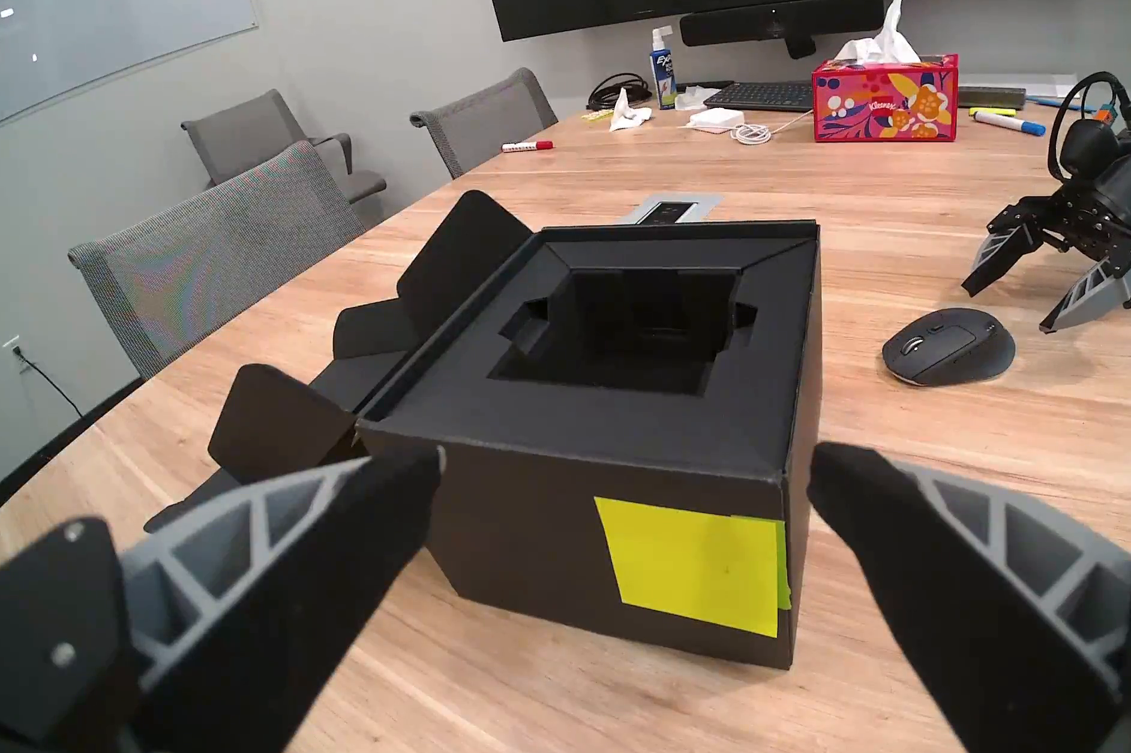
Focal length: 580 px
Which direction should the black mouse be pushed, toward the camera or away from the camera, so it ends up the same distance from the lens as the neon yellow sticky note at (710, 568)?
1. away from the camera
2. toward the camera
2
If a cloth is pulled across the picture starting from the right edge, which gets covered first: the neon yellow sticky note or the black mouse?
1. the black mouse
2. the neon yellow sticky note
1
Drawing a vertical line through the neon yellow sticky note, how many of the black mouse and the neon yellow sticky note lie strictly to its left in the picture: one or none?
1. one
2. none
2
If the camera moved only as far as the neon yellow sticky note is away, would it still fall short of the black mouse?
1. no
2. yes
2
